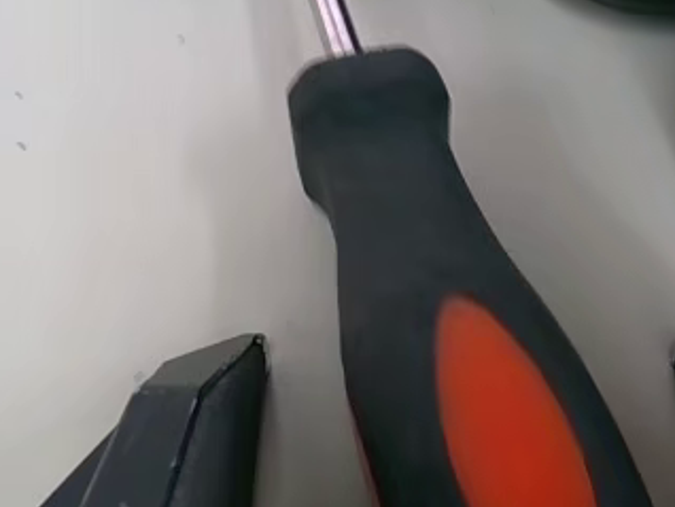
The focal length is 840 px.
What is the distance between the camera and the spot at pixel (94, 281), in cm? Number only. 11.4
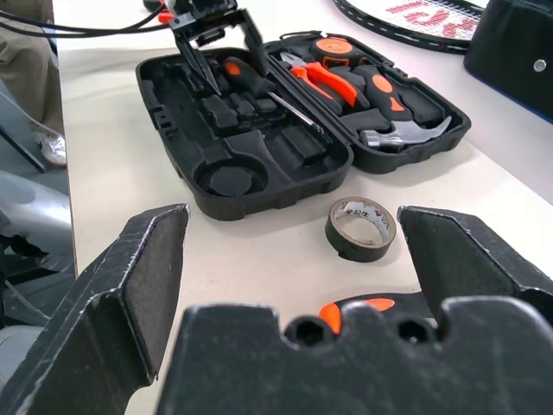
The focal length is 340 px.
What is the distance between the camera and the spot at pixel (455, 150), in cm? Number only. 34.7
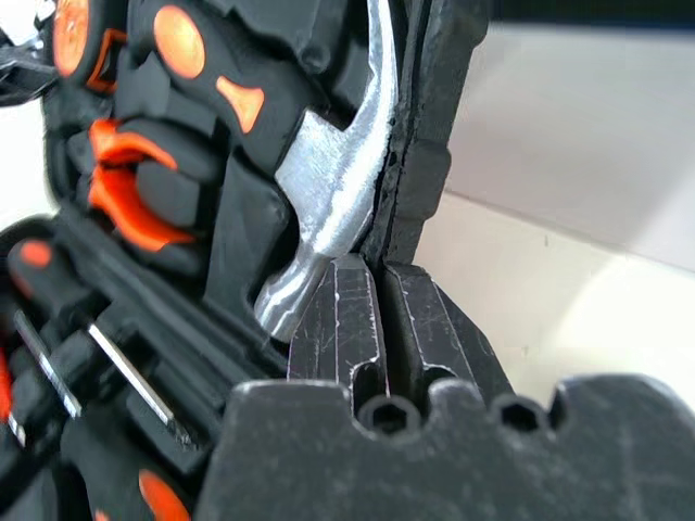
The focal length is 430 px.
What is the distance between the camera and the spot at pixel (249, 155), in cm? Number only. 12.4
